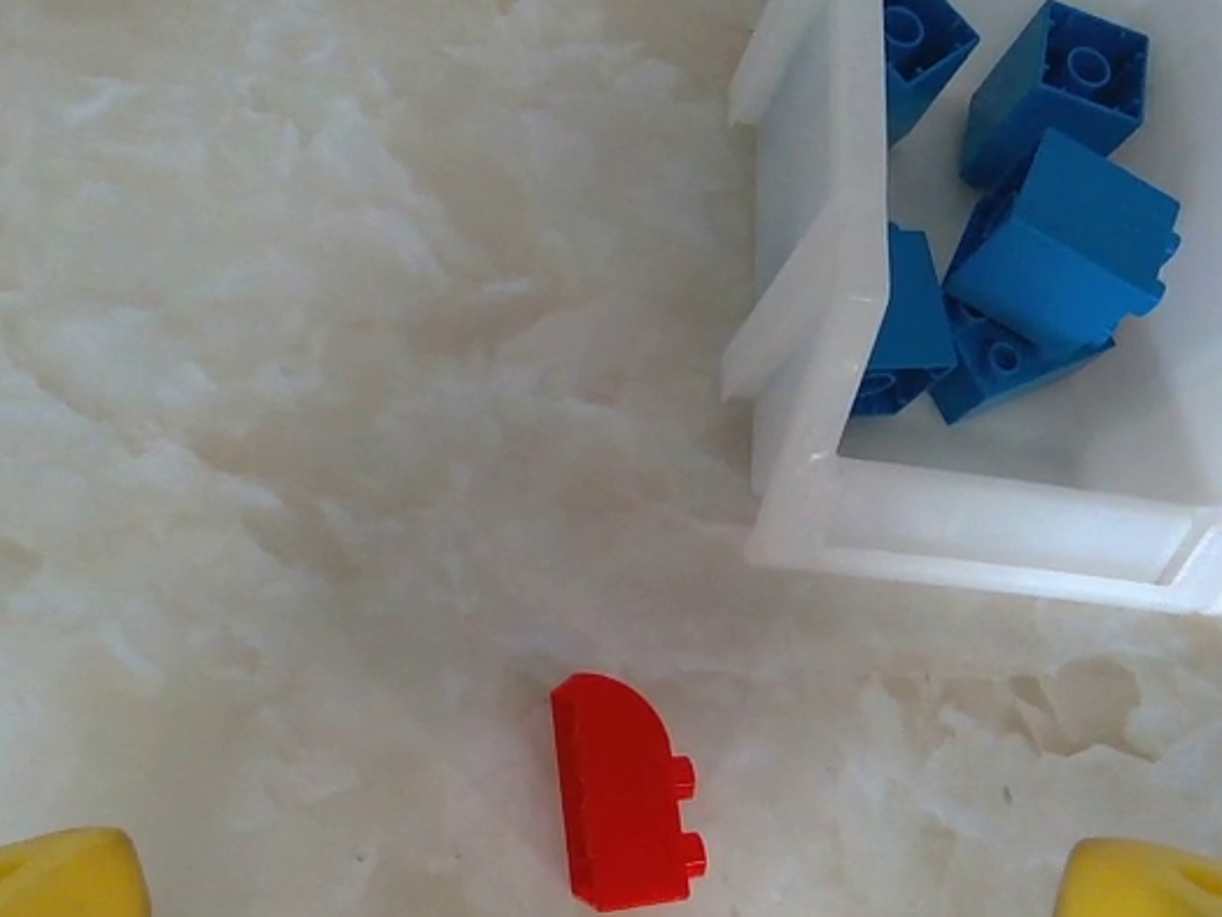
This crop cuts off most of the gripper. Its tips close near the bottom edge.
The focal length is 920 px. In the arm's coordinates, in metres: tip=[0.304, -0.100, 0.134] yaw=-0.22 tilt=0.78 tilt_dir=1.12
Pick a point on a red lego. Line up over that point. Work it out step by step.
Red lego: at (633, 855)
Where the gripper would land: (475, 854)
Gap right in the image ≈ 0.029 m
Gap up in the image ≈ 0.000 m
Image right, in the arm's axes = (cos(yaw), sin(yaw)) = (cos(-0.22), sin(-0.22)) = (0.976, -0.218)
Image up, in the arm's axes = (-sin(yaw), cos(yaw)) = (0.218, 0.976)
Move = gap right · image right + gap up · image up = 0.029 · (0.976, -0.218) + 0.000 · (0.218, 0.976) = (0.028, -0.006) m
New position = tip + move = (0.304, -0.100) + (0.028, -0.006) = (0.332, -0.106) m
Distance to move = √(0.028² + (-0.006)²) = 0.029 m
Lined up to begin with (within 0.02 m)? 0.029 ≥ 0.02, so no
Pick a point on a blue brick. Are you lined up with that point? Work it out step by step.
Blue brick: at (1071, 73)
Where the gripper would land: (475, 854)
Gap right in the image ≈ 0.147 m
Gap up in the image ≈ 0.203 m
Image right, in the arm's axes = (cos(yaw), sin(yaw)) = (cos(-0.22), sin(-0.22)) = (0.976, -0.218)
Image up, in the arm's axes = (-sin(yaw), cos(yaw)) = (0.218, 0.976)
Move = gap right · image right + gap up · image up = 0.147 · (0.976, -0.218) + 0.203 · (0.218, 0.976) = (0.188, 0.166) m
New position = tip + move = (0.304, -0.100) + (0.188, 0.166) = (0.492, 0.066) m
Distance to move = √(0.188² + 0.166²) = 0.251 m
Lined up (within 0.02 m)? 0.251 ≥ 0.02, so no
